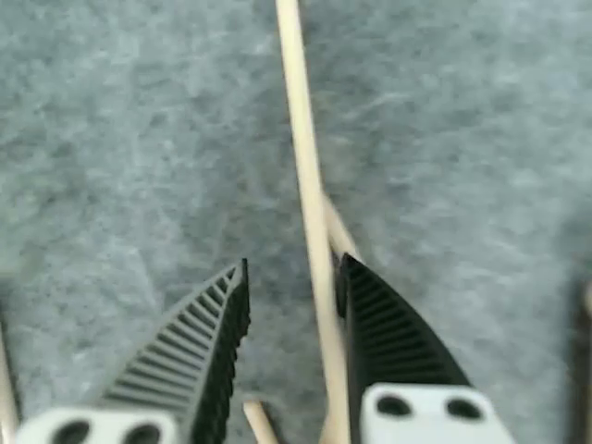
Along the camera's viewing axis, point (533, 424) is 15.1 centimeters out.
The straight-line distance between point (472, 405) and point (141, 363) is 6.5 centimeters.
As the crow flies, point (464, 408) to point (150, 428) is 5.6 centimeters.
